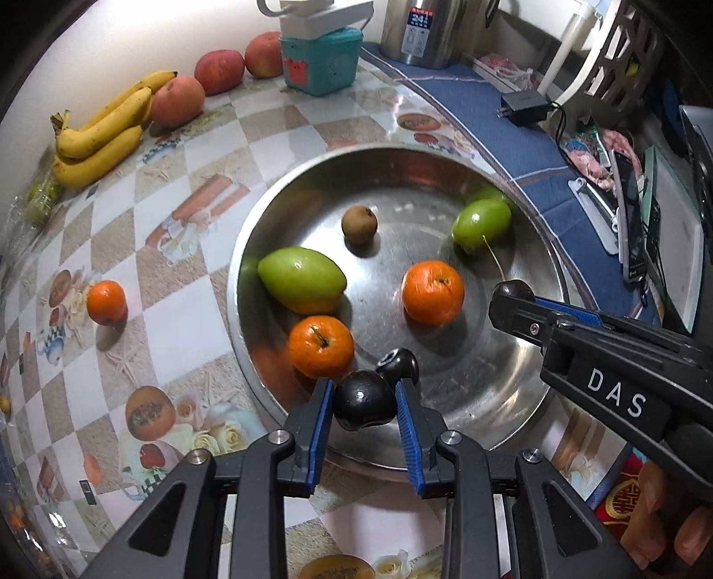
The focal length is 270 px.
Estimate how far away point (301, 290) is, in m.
0.15
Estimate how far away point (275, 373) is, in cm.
14.5
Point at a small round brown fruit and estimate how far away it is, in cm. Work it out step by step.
Position in the image: (360, 224)
Edge pixels: (341, 225), (377, 225)
Span in pixels = 377 − 341 = 36 px
Physical span ≈ 2.4 cm
Distance = focal length × physical span / span in pixels = 270 × 2.4 / 36 = 18.0 cm
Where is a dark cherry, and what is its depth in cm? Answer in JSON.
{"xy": [365, 401], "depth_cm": 10.8}
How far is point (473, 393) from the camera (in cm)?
17.1
